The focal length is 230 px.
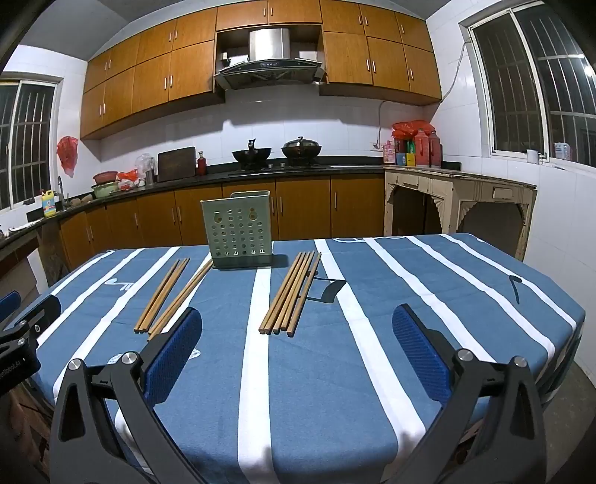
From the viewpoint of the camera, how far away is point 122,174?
5.947 ft

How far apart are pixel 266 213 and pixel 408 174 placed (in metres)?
1.06

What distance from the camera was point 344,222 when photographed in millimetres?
1670

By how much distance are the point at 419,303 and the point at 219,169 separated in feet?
6.89

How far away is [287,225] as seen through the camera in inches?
65.11

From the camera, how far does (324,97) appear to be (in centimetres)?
186.3

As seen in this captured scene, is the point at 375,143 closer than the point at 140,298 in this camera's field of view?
No

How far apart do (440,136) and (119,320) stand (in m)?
2.52

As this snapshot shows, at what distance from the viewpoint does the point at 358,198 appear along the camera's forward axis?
1.61 m

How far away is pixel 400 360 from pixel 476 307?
180 millimetres

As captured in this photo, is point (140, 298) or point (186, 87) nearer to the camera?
point (140, 298)

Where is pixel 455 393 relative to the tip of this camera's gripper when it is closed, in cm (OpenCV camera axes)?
(4.6, 0.9, -8.4)

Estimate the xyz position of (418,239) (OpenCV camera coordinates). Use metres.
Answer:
(0.338, -0.006, 0.583)

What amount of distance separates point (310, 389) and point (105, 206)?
2.19 metres

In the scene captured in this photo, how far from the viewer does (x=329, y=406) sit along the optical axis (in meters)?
0.17

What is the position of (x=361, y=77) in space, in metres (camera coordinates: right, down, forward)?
(0.518, -1.351, 1.482)

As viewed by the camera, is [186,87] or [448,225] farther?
[186,87]

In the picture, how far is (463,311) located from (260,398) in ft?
1.00

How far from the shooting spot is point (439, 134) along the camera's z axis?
1.76 meters

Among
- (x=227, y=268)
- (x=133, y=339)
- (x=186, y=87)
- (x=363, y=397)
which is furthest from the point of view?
(x=186, y=87)

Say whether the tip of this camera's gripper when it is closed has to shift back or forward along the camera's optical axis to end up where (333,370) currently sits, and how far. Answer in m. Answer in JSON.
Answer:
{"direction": "forward", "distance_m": 0.087}

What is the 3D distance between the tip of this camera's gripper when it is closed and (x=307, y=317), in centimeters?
19.1

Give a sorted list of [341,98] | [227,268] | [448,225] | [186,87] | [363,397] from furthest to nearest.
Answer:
[341,98], [186,87], [448,225], [227,268], [363,397]

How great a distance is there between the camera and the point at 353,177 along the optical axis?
1561 millimetres

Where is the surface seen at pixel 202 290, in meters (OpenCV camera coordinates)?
(-0.170, 0.086, 0.378)

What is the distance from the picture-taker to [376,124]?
1.96m

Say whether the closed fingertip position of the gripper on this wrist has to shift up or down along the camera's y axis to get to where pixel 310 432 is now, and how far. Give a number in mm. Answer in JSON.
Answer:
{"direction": "down", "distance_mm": 126}
